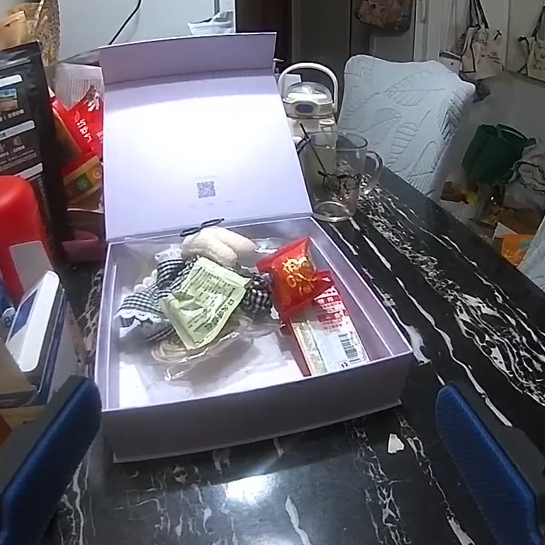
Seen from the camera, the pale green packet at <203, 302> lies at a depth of 13.4 inches.
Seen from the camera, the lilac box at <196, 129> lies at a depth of 18.6 inches.
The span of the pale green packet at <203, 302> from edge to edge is 2.0 inches.
